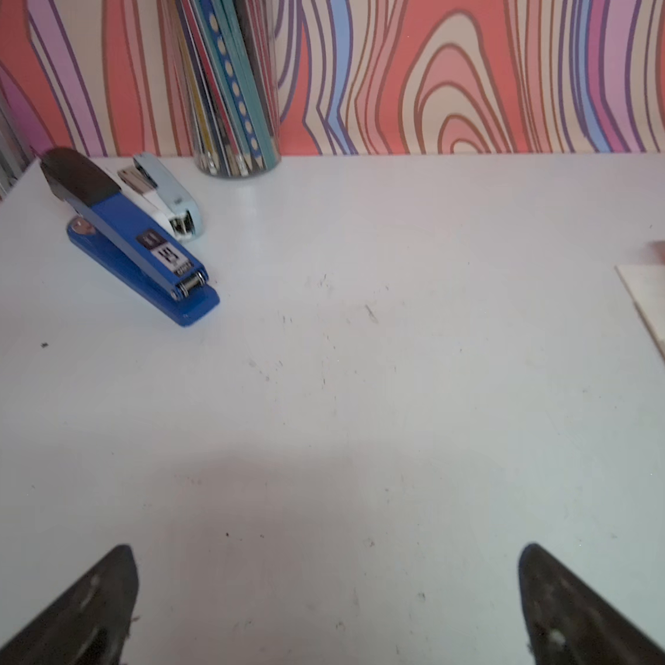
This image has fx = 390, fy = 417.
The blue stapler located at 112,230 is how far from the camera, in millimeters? 247 mm
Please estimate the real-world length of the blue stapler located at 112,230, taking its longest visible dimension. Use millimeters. 148 mm
